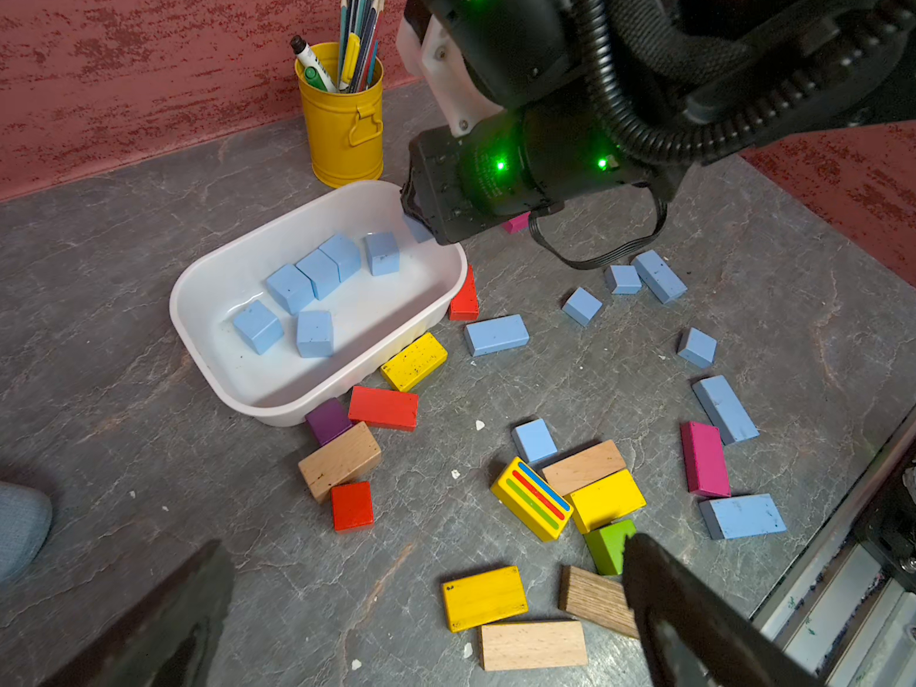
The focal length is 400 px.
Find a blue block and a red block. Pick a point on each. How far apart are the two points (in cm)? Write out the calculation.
Blue block: pixel (720, 401), depth ~ 38.7 cm
Red block: pixel (387, 409), depth ~ 35.1 cm
Gap across the image ~ 32.2 cm
Depth gap = 38.7 - 35.1 = 3.6 cm
Total distance = sqrt(gap across the image**2 + depth gap**2) = sqrt(32.2**2 + 3.6**2) = 32.4 cm
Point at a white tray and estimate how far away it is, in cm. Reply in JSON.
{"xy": [273, 384], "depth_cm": 36.4}
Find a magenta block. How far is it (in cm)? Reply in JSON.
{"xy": [708, 480], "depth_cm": 34.9}
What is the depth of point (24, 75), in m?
0.39
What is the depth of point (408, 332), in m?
0.34
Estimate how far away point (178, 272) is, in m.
0.41
